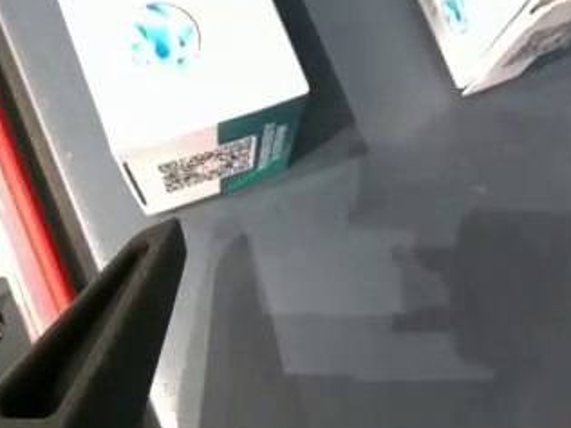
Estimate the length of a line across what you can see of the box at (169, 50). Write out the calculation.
Actual size ≈ 3.8 cm
Opposite edges: (88, 80), (277, 12)
Apparent size = √((277 − 88)² + (80 − 12)²) = 201 px
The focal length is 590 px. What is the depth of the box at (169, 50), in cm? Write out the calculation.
Depth = focal length × actual size / apparent size = 590 × 3.8 / 201 = 11.2 cm
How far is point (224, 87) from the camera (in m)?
0.114
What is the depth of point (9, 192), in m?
0.156
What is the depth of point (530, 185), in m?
0.182
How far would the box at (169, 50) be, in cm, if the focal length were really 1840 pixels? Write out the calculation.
Depth = focal length × actual size / apparent size = 1840 × 3.8 / 201 = 34.8 cm
